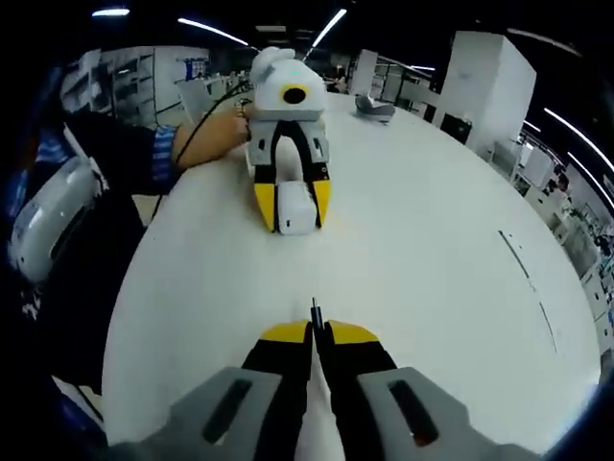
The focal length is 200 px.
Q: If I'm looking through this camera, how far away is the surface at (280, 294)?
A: about 157 millimeters
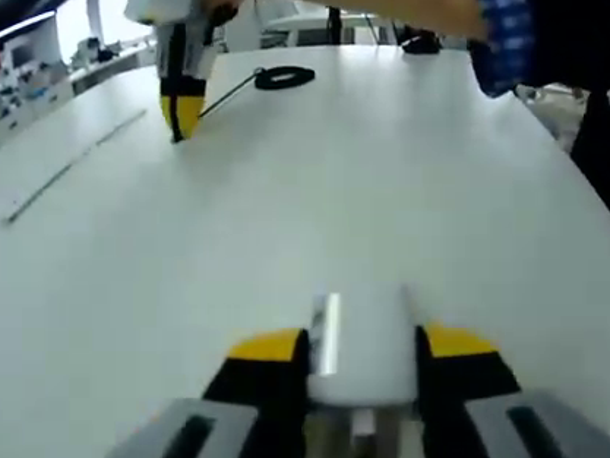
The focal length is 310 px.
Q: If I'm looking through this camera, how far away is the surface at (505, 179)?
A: about 194 millimeters
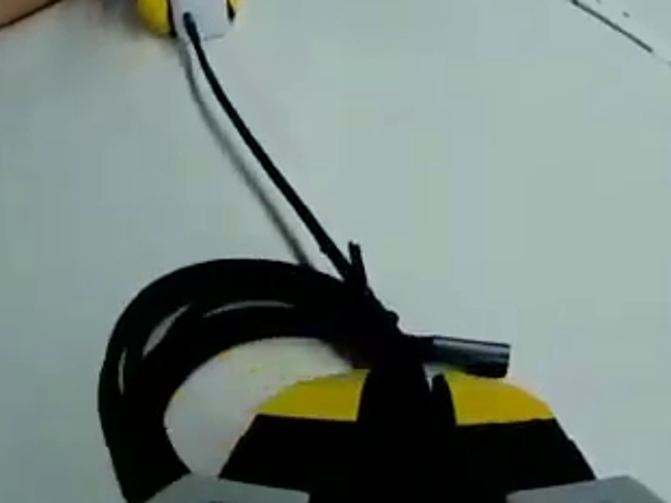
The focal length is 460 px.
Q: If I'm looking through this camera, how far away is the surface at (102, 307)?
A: about 144 millimeters
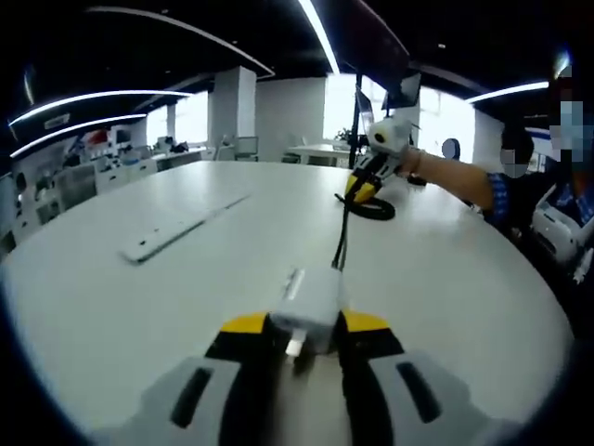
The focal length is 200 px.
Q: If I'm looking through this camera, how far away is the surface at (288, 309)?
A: about 92 millimeters
